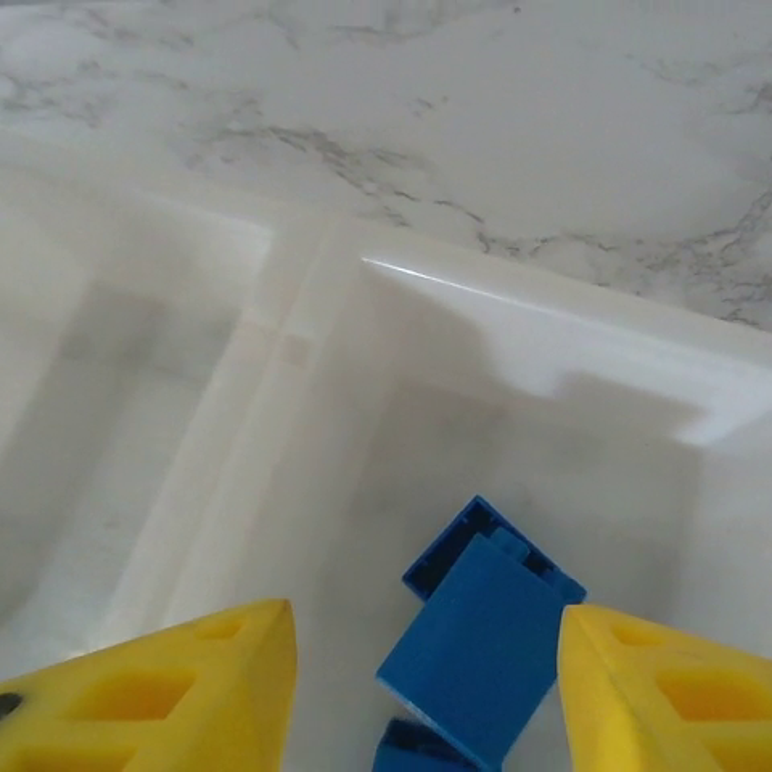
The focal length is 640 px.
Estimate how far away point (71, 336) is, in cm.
22.7
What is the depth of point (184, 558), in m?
0.126
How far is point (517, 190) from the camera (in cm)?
23.6
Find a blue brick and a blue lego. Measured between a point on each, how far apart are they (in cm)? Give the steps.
Blue brick: at (409, 748), depth: about 15.4 cm
Blue lego: at (473, 666), depth: about 13.5 cm
Gap across the image: about 3.2 cm
Depth gap = 15.4 - 13.5 = 1.9 cm
Total distance = sqrt(gap across the image^2 + depth gap^2) = sqrt(3.2^2 + 1.9^2) = 3.7 cm
